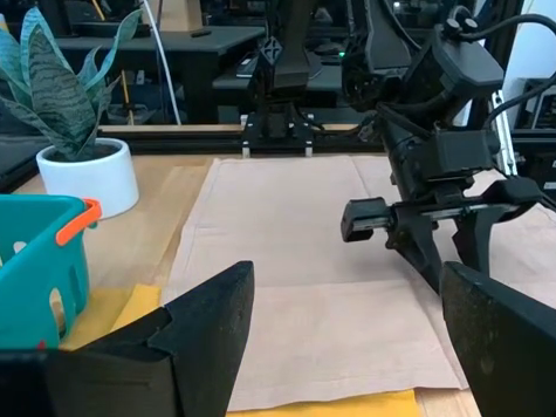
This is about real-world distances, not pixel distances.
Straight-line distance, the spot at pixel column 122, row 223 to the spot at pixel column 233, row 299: 41.9 cm.
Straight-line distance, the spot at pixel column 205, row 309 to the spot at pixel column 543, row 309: 6.6 cm.
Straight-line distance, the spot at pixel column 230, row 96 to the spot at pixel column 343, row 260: 65.2 cm.
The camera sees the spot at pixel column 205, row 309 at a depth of 7.4 cm.
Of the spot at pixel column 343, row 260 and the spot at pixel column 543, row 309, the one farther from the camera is the spot at pixel column 343, row 260.
